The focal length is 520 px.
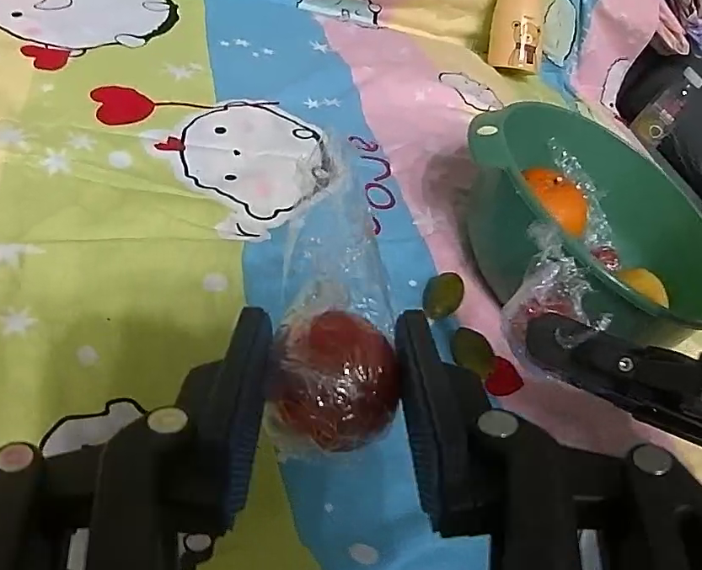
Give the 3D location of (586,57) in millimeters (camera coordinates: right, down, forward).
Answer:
(388, -354, 717)

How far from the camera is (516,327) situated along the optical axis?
0.632 ft

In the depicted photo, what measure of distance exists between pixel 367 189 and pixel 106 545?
0.29 meters

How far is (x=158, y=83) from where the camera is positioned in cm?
30.5

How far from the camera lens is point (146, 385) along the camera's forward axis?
0.19 m

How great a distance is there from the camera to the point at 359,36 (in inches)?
18.76

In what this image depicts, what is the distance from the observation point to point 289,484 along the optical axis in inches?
7.44

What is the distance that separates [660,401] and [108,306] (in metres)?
0.21

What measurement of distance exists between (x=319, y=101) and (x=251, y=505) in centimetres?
29.1

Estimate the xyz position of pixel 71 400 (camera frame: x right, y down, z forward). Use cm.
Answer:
(-10.3, 4.7, 17.1)

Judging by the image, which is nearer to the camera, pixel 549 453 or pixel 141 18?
pixel 549 453

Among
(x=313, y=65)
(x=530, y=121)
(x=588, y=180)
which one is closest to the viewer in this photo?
(x=530, y=121)

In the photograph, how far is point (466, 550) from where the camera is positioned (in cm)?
19.1

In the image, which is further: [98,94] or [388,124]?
[388,124]

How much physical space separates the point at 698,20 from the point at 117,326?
0.95 metres

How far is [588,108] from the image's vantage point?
0.70 meters

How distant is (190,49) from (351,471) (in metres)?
0.31

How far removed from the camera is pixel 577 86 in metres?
0.74

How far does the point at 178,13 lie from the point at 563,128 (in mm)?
331

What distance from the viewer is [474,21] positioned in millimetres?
592

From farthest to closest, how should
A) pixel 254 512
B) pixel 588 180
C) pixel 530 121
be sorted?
1. pixel 588 180
2. pixel 530 121
3. pixel 254 512

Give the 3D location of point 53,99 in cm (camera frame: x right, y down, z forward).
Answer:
(-17.7, -10.3, 25.4)
